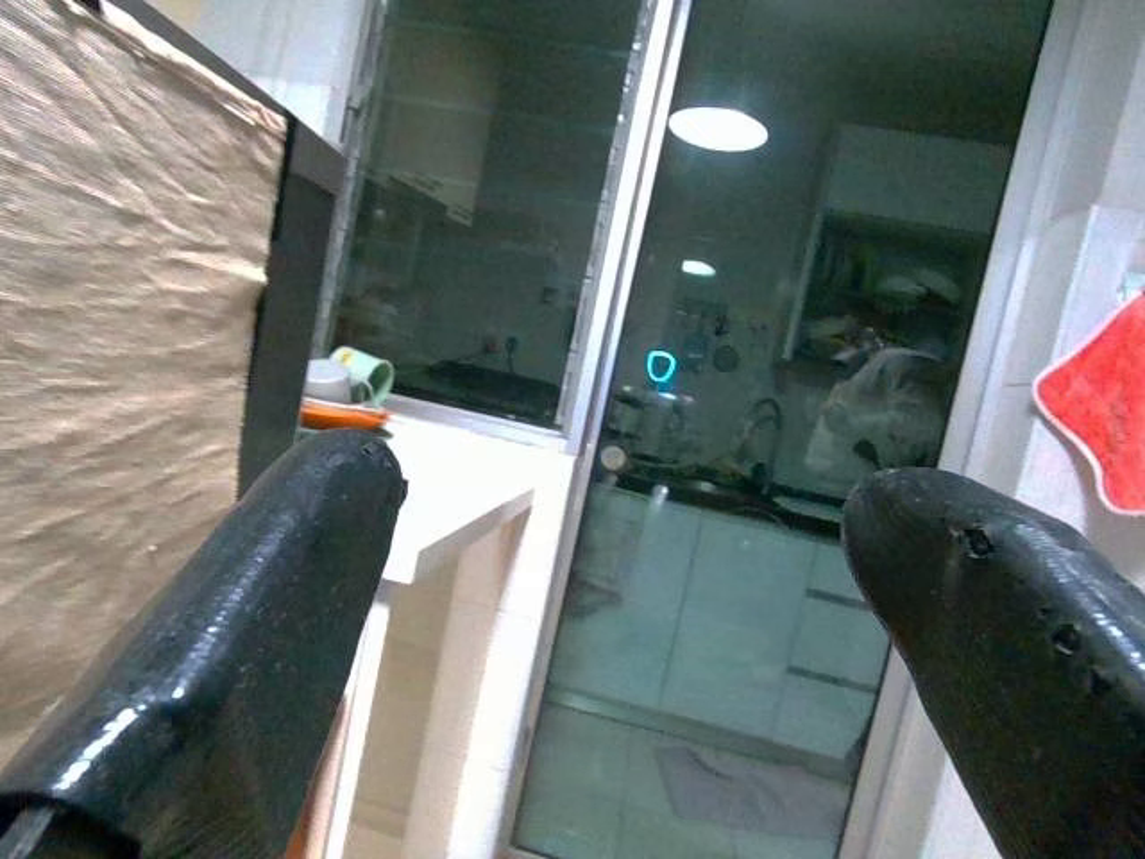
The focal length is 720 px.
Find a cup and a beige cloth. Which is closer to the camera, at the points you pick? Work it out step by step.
Cup: pixel (371, 371), depth: about 106.8 cm
Beige cloth: pixel (140, 165), depth: about 33.9 cm
Compare the depths: 33.9 < 106.8
Closer to the camera: beige cloth
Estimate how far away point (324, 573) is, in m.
0.073
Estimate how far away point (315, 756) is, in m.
0.074
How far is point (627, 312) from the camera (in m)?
1.224
